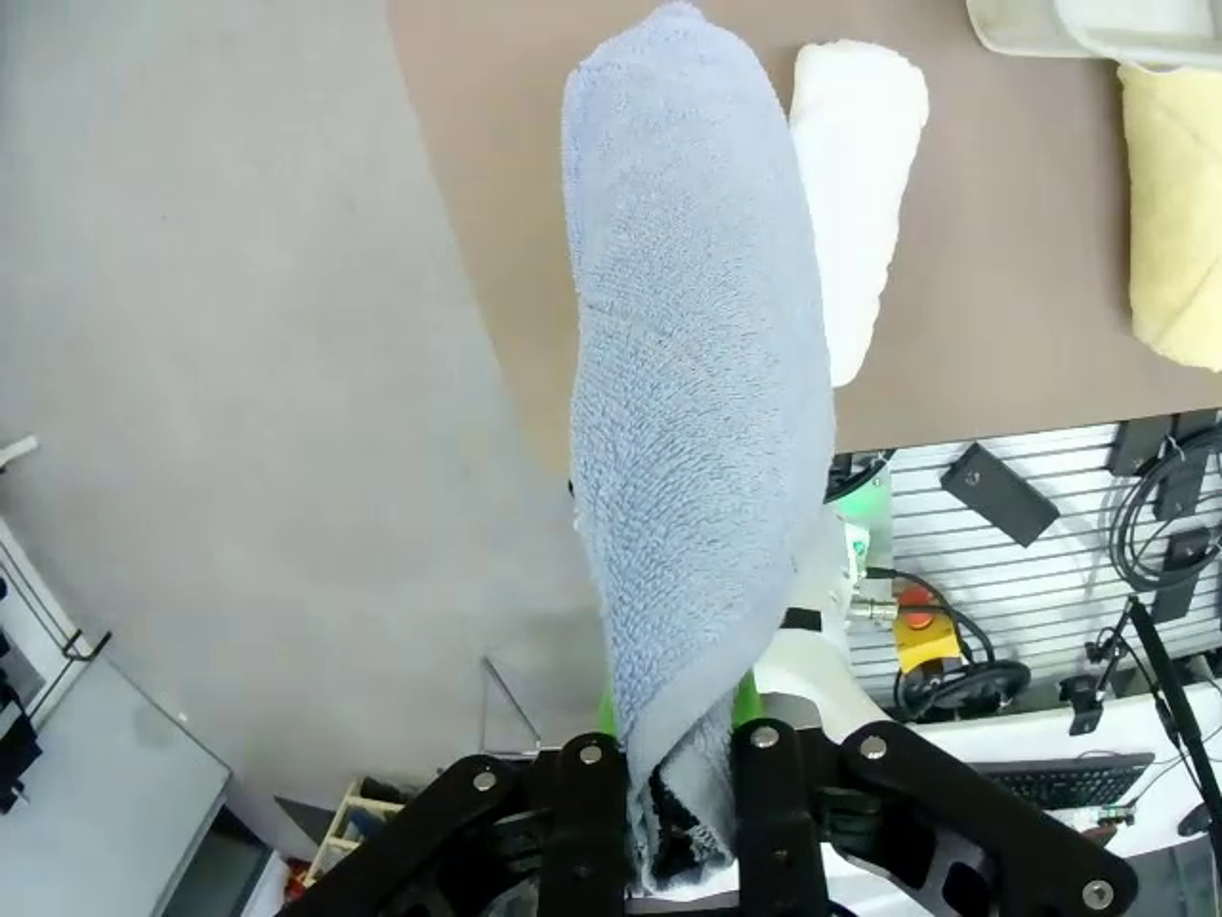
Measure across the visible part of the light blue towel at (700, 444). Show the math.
True span ~ 5.5 cm
Opposite edges: (573, 448), (831, 440)
Span in the image = sqrt((831 - 573)**2 + (448 - 440)**2) = 258 px
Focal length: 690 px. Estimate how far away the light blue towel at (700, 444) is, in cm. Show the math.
Distance = focal length * true span / span in the image = 690 * 5.5 / 258 = 14.7 cm
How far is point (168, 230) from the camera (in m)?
1.457
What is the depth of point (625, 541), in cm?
12.8
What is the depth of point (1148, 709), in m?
0.727
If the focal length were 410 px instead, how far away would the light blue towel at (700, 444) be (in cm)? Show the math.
Distance = focal length * true span / span in the image = 410 * 5.5 / 258 = 8.7 cm
